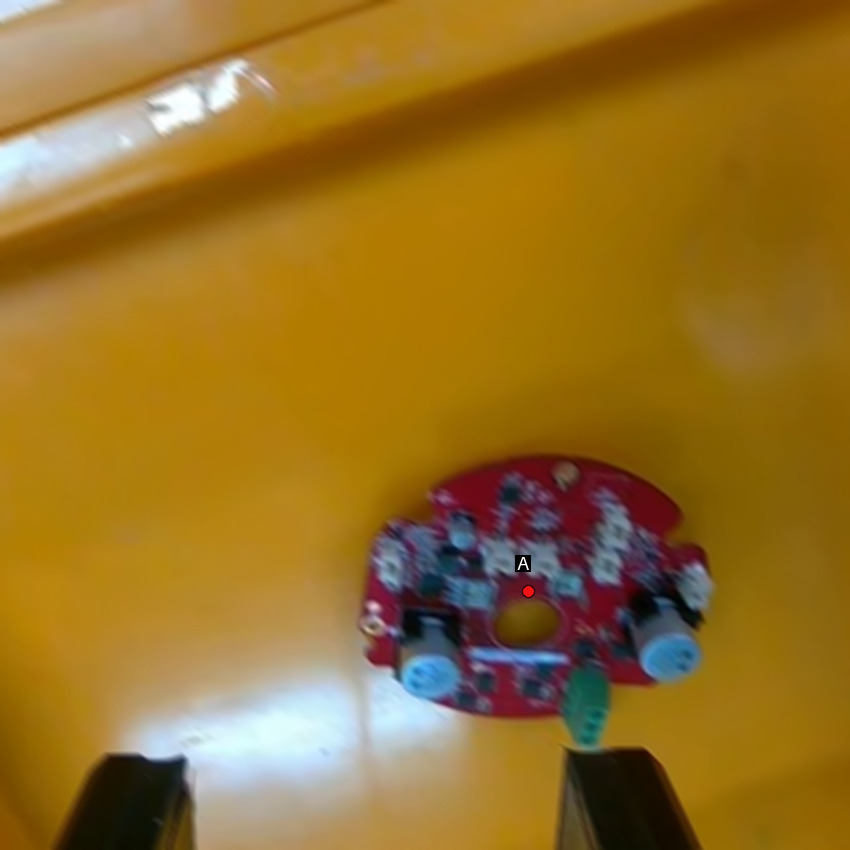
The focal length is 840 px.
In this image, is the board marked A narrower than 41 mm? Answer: No
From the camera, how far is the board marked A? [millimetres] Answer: 226 mm
